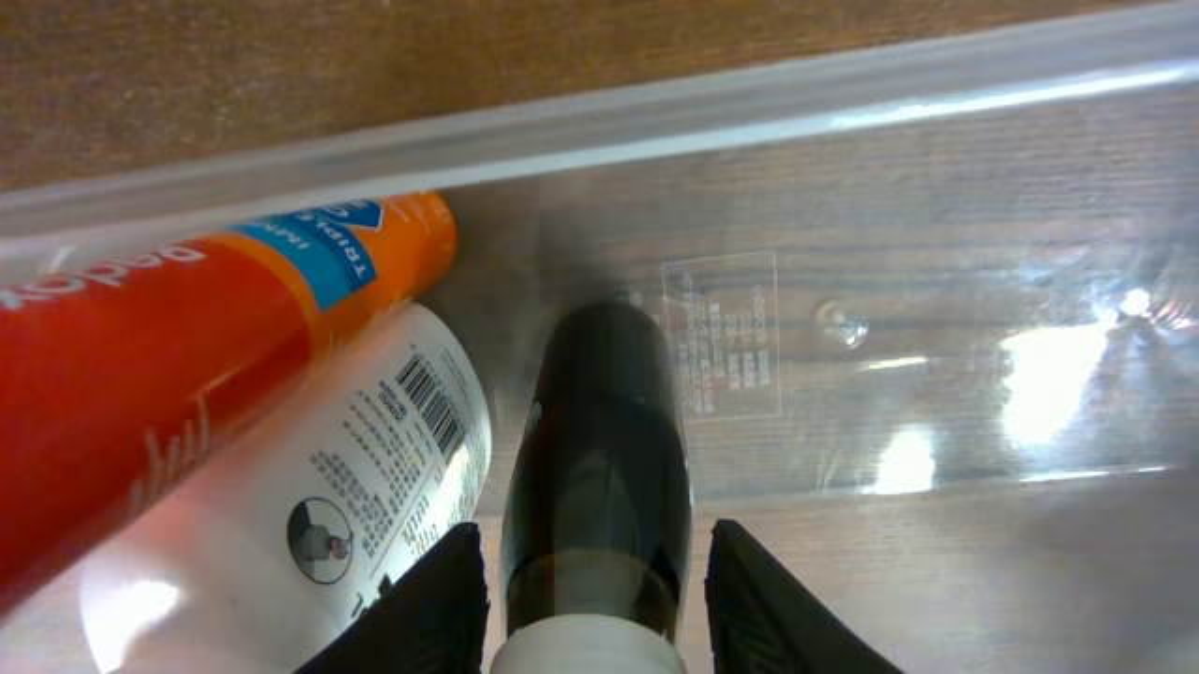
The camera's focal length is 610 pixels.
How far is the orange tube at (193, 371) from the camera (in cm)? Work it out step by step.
Actual size ≈ 2.4 cm
Edges: (109, 262), (239, 431)
Apparent size = √((239 - 109)² + (431 - 262)²) = 213 px
Distance from the camera = focal length × actual size / apparent size = 610 × 2.4 / 213 = 6.9 cm
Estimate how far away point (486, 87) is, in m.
0.148
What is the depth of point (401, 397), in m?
0.127
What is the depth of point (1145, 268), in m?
0.155
